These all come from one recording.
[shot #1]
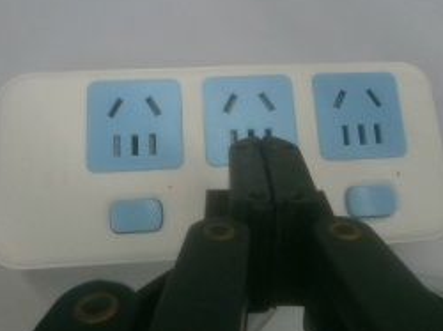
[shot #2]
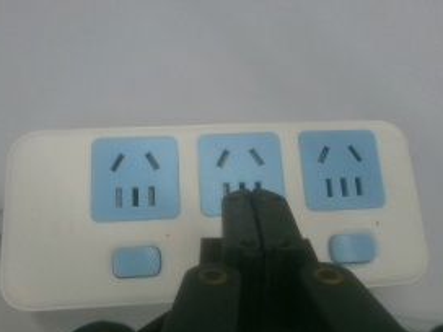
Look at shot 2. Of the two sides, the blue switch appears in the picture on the left.
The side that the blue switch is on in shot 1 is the left.
